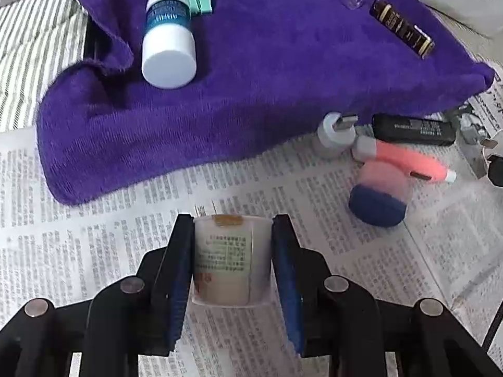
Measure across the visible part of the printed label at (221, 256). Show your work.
Real size ≈ 1.2 cm
Endpoints: (217, 234), (224, 272)
Size in the image = √((224 - 217)² + (272 - 234)²) = 39 px
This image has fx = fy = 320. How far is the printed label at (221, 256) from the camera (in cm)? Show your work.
Distance = focal length · real size / size in the image = 320 · 1.2 / 39 = 9.8 cm
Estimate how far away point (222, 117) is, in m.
0.170
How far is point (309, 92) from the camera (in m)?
0.182
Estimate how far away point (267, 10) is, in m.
0.280
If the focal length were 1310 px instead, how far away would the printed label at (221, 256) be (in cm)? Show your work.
Distance = focal length · real size / size in the image = 1310 · 1.2 / 39 = 40.3 cm
